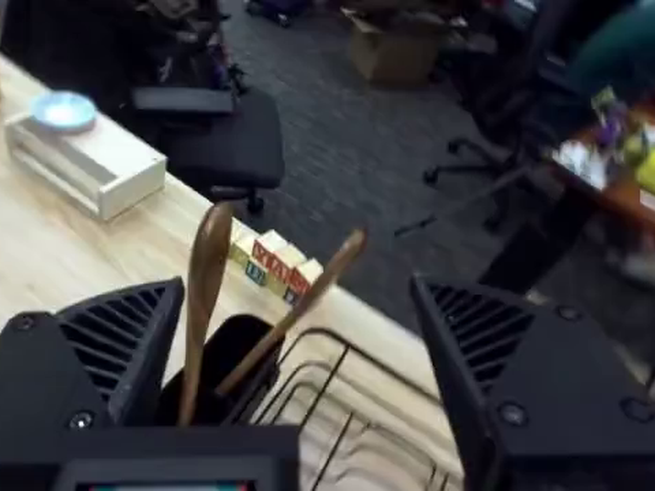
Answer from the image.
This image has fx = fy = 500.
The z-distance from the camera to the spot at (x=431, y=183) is 2.57 m.
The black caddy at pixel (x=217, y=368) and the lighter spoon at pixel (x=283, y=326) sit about 0.08 m from each other.
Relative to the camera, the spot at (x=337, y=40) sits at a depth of 3.57 m.
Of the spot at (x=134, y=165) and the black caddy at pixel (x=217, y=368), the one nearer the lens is the black caddy at pixel (x=217, y=368).
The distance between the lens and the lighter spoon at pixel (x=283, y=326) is 0.42 m.
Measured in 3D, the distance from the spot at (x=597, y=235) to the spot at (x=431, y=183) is 0.88 m.
